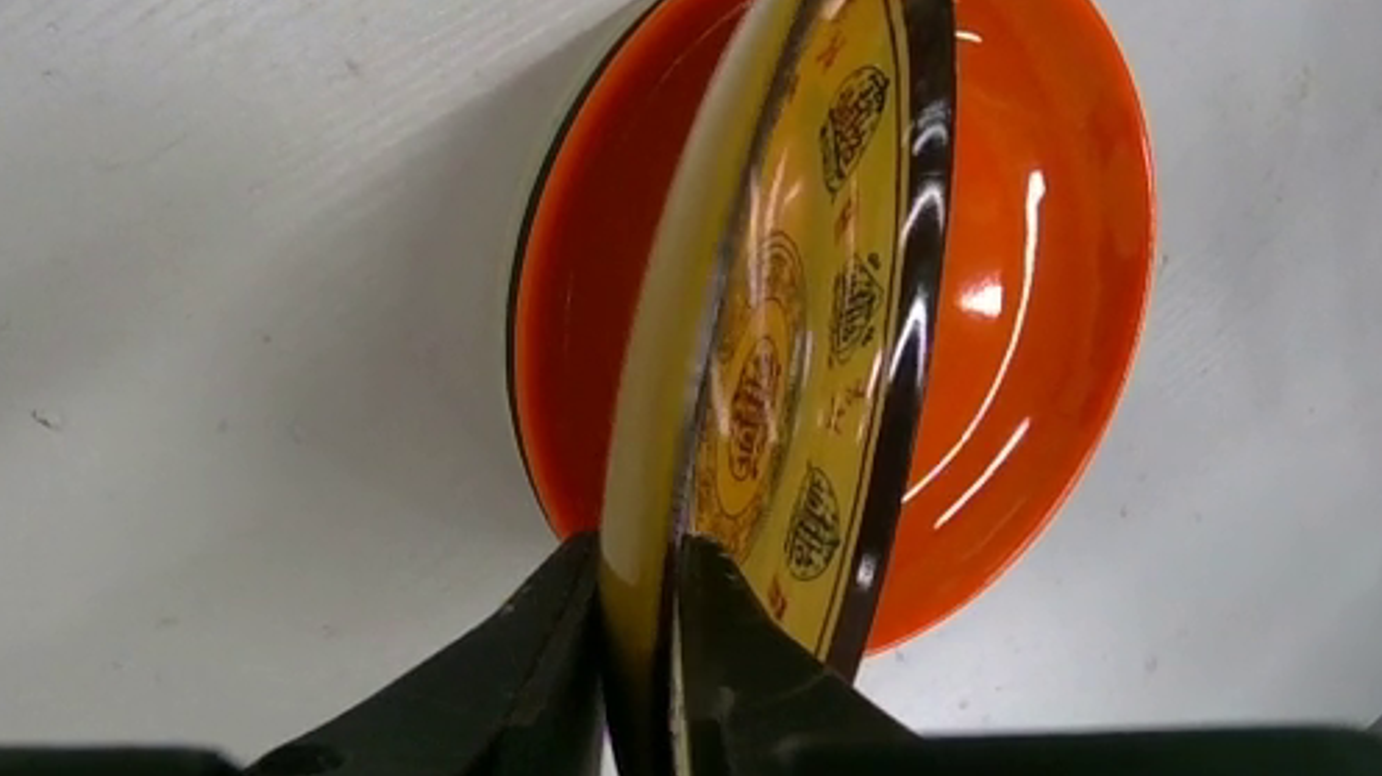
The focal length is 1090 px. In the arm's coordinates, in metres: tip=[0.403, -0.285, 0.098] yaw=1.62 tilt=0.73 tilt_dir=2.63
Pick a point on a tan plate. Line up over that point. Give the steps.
Tan plate: pixel (779, 335)
Spot straight below the gripper: (538, 466)
Gap right in the image ≈ 0.038 m
Gap up in the image ≈ 0.022 m
Image right, in the arm's axes = (cos(yaw), sin(yaw)) = (cos(1.62), sin(1.62)) = (-0.049, 0.999)
Image up, in the arm's axes = (-sin(yaw), cos(yaw)) = (-0.999, -0.049)
Move = gap right × image right + gap up × image up = 0.038 × (-0.049, 0.999) + 0.022 × (-0.999, -0.049) = (-0.024, 0.037) m
Goal = tip + move = (0.403, -0.285) + (-0.024, 0.037) = (0.379, -0.248) m
Length of the move = √((-0.024)² + 0.037²) = 0.044 m
Lined up to begin with (within 0.02 m)? 0.044 ≥ 0.02, so no
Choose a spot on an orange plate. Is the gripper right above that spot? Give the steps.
Orange plate: pixel (1052, 190)
Spot straight below the gripper: (538, 466)
Gap right in the image ≈ 0.122 m
Gap up in the image ≈ 0.041 m
Image right, in the arm's axes = (cos(yaw), sin(yaw)) = (cos(1.62), sin(1.62)) = (-0.049, 0.999)
Image up, in the arm's axes = (-sin(yaw), cos(yaw)) = (-0.999, -0.049)
Move = gap right × image right + gap up × image up = 0.122 × (-0.049, 0.999) + 0.041 × (-0.999, -0.049) = (-0.047, 0.120) m
Goal = tip + move = (0.403, -0.285) + (-0.047, 0.120) = (0.356, -0.165) m
Length of the move = √((-0.047)² + 0.120²) = 0.129 m
Lined up (within 0.02 m)? 0.129 ≥ 0.02, so no
